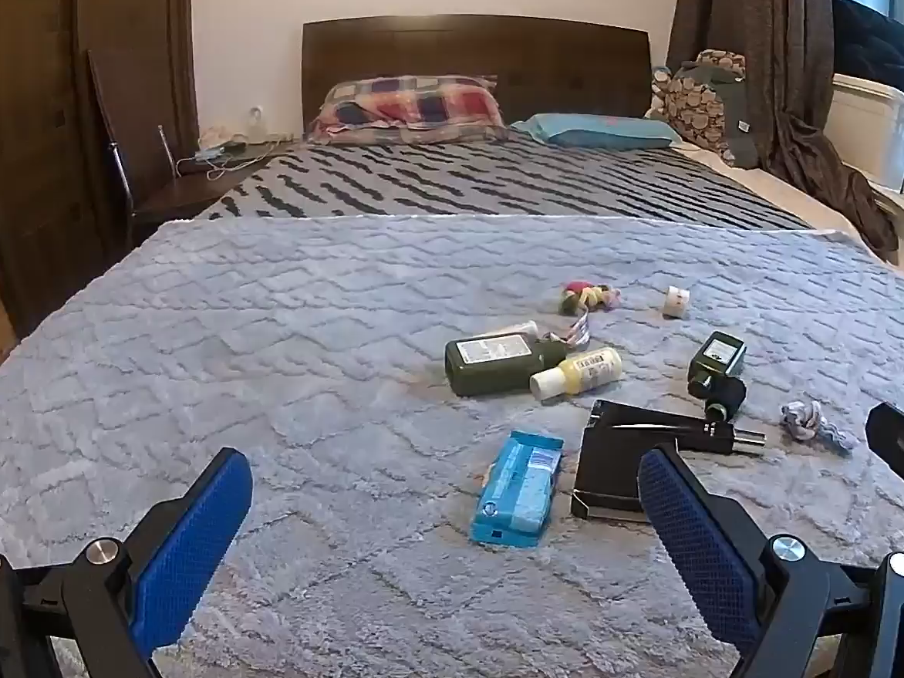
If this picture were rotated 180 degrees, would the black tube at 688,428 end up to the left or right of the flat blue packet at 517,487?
left

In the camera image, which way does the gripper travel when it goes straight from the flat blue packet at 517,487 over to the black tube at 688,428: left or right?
right

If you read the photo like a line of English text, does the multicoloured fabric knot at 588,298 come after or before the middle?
after

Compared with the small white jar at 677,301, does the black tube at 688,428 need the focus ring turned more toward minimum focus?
yes

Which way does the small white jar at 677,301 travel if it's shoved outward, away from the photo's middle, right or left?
right

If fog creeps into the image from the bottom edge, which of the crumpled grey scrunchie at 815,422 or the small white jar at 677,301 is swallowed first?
the crumpled grey scrunchie

